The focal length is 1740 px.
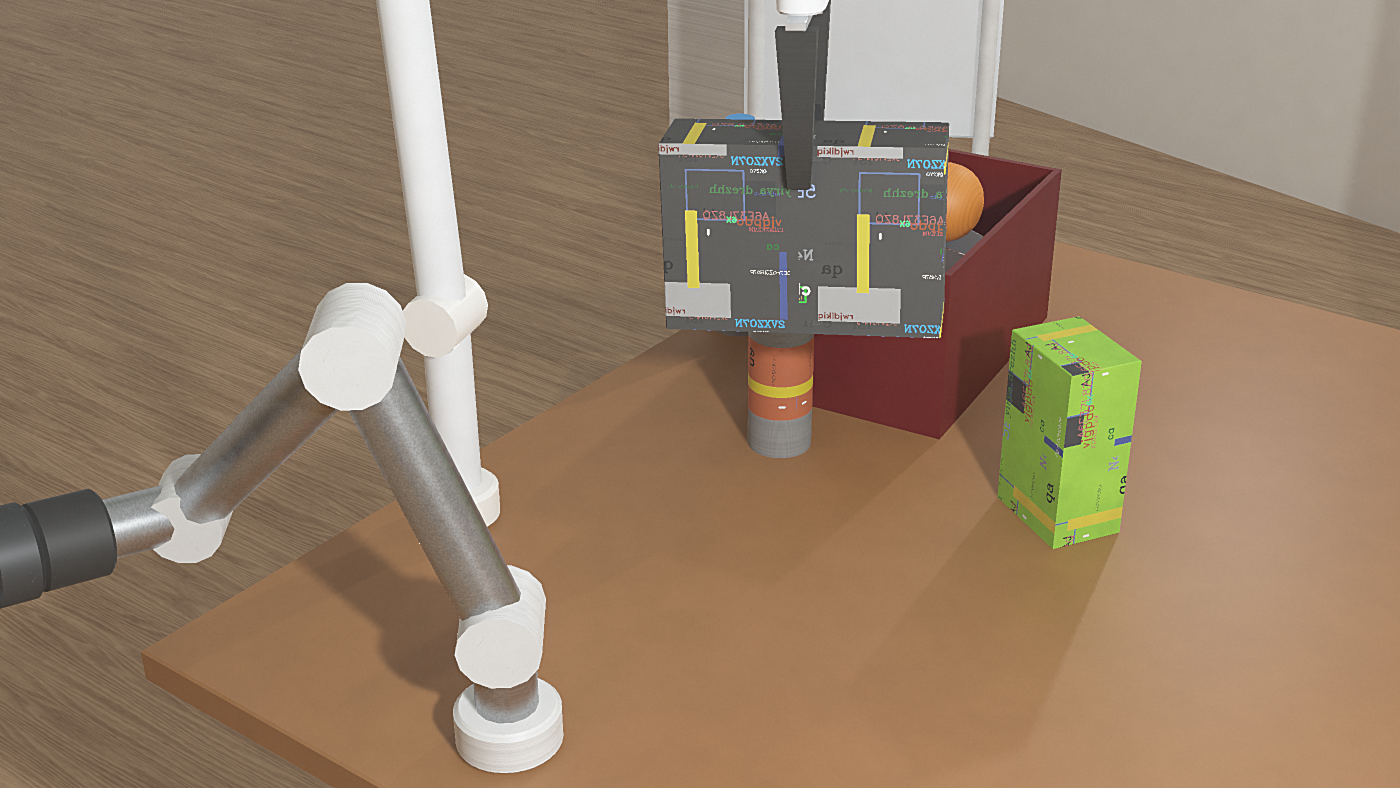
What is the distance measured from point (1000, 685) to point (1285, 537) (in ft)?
1.119

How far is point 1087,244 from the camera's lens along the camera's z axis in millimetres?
3905

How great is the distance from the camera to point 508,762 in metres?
1.221

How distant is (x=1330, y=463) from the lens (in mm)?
1599

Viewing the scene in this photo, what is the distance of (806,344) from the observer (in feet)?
5.143

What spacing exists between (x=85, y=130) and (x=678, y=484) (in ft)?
11.542

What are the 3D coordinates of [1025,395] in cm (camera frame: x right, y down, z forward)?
(27.6, 0.1, 147.1)

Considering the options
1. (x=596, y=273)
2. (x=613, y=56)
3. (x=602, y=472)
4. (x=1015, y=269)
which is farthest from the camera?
(x=613, y=56)

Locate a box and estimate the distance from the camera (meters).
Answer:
(1067, 430), 1.421 meters

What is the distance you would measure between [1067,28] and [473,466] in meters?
3.405

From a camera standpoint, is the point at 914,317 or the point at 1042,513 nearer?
the point at 914,317

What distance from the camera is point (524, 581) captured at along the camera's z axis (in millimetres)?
1218

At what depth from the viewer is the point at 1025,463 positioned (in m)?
1.492

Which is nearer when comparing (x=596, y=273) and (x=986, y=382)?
(x=986, y=382)

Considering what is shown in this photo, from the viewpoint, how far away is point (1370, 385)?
173.2 centimetres

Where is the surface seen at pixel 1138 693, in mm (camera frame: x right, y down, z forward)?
(330, 225, 1306)

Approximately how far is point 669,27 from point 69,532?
2717mm

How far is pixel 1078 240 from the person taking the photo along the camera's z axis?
3925 millimetres
